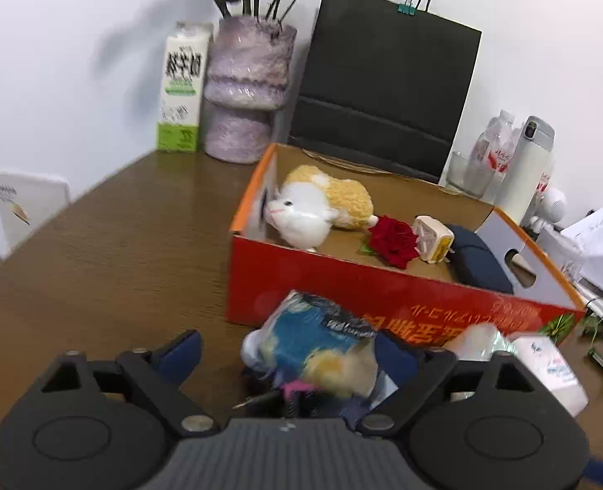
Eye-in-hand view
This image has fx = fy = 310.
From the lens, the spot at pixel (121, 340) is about 172 mm away.
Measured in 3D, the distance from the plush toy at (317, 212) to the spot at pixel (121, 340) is 195 mm.
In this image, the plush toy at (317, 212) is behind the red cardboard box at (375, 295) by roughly 94 mm.
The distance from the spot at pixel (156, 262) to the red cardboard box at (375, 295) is 181 mm.
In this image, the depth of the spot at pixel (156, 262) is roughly 243 mm.
